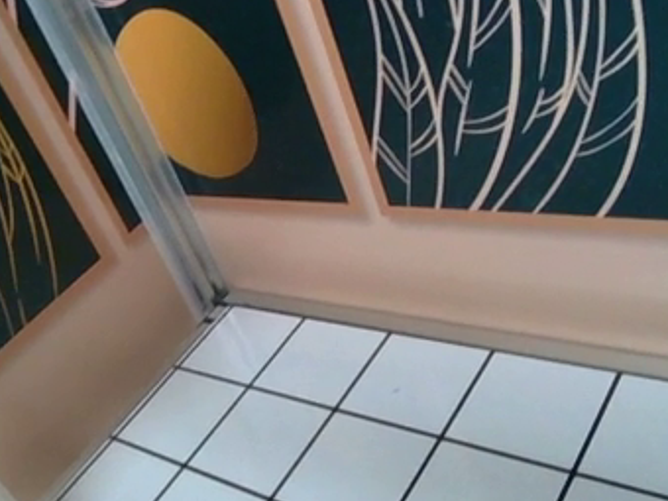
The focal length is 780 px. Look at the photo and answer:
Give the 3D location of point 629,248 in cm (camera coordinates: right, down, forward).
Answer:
(20.9, -0.1, 58.9)

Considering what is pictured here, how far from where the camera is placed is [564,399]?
1.983ft

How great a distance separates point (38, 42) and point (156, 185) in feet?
0.63

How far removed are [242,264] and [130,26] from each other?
283 millimetres

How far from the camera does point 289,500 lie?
599 mm

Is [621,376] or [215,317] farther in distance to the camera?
[215,317]

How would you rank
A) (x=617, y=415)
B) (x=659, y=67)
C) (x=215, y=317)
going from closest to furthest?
(x=659, y=67) < (x=617, y=415) < (x=215, y=317)

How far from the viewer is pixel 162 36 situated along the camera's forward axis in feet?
2.31

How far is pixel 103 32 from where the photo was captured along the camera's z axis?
738 mm

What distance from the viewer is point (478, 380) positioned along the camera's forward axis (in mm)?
648

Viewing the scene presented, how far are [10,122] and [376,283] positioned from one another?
0.38 meters

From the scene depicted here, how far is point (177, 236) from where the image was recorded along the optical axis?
0.86 metres

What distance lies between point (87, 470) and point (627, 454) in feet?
1.50

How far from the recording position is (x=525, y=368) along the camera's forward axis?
0.64 meters

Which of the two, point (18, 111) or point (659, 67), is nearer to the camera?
point (659, 67)

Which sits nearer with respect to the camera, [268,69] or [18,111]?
[268,69]

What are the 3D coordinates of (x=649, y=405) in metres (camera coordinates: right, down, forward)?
(0.220, 0.110, 0.578)

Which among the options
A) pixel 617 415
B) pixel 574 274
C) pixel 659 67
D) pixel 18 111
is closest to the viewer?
pixel 659 67

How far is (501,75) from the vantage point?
55.6 centimetres

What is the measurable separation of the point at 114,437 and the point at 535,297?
0.40 metres

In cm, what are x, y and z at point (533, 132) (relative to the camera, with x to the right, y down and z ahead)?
(13.7, -8.2, 57.1)

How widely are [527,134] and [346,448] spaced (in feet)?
0.90

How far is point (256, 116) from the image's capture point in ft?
2.31
